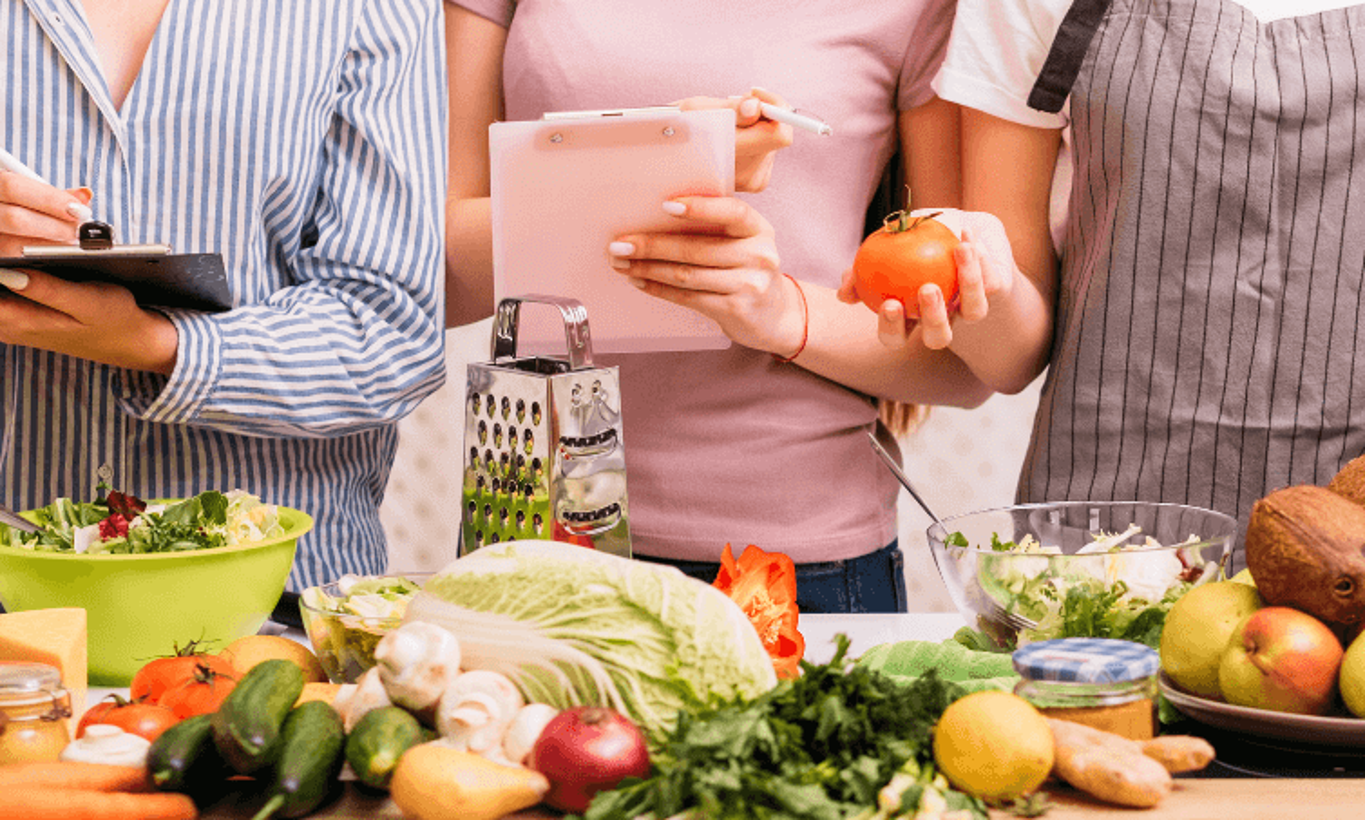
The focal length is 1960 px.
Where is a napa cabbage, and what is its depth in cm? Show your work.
Position in the image: (596, 629)
Edges: (419, 592), (773, 676)
Size in pixels = √((773 − 419)² + (676 − 592)²) = 364 px
Actual size ≈ 23.3 cm
Distance = focal length × actual size / size in pixels = 1960 × 23.3 / 364 = 125.5 cm
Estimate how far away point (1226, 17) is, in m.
1.75
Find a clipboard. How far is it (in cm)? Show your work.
Position in the image: (596, 209)
Edges: (554, 352), (638, 109)
Size in pixels = √((638 − 554)² + (352 − 109)²) = 257 px
Actual size ≈ 22.1 cm
Distance = focal length × actual size / size in pixels = 1960 × 22.1 / 257 = 168.5 cm
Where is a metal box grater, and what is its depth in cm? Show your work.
Position in the image: (544, 442)
Edges: (533, 295), (551, 540)
Size in pixels = √((551 − 533)² + (540 − 295)²) = 246 px
Actual size ≈ 18.6 cm
Distance = focal length × actual size / size in pixels = 1960 × 18.6 / 246 = 148.2 cm
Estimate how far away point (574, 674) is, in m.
1.24
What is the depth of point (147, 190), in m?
1.78
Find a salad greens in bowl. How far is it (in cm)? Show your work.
Position in the image: (1076, 567)
Edges: (945, 581), (1231, 553)
Size in pixels = √((1231 − 945)² + (581 − 553)²) = 287 px
Actual size ≈ 21.8 cm
Distance = focal length × actual size / size in pixels = 1960 × 21.8 / 287 = 148.9 cm
